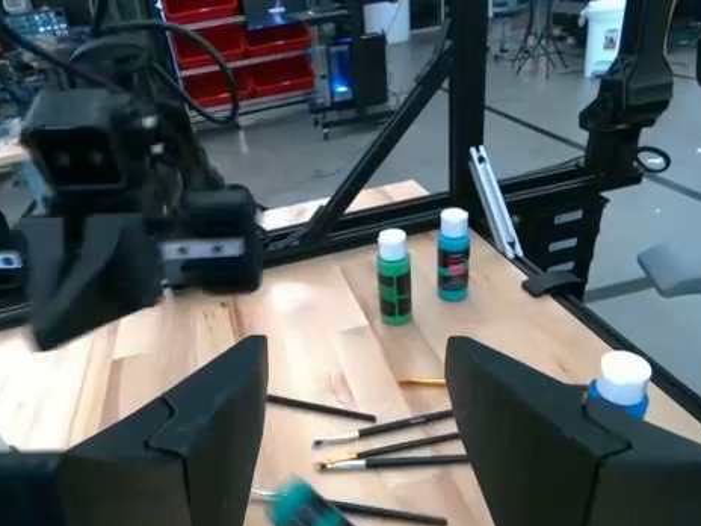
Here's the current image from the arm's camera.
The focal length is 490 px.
### If a robot wrongly reported which side of the white cap at (x=624, y=369) the teal paint bottle at (x=453, y=218) is on, what did it report, left or right?
Right

### If someone wrongly assumed the teal paint bottle at (x=453, y=218) and the white cap at (x=624, y=369) were equally far from the camera, would they overestimate or underestimate how big the teal paint bottle at (x=453, y=218) is compared with the white cap at (x=624, y=369)?
Underestimate

### With +z pointing forward from the camera, does the teal paint bottle at (x=453, y=218) have the lesser z coordinate compared with the white cap at (x=624, y=369)?
No

### To close the horizontal gap between the teal paint bottle at (x=453, y=218) and the gripper by moving only the teal paint bottle at (x=453, y=218), should it be shifted right or left?
Left

### If the items were numbered upward starting from the bottom of the picture, which of the white cap at (x=624, y=369) or the teal paint bottle at (x=453, y=218) gets the smaller number?
The white cap

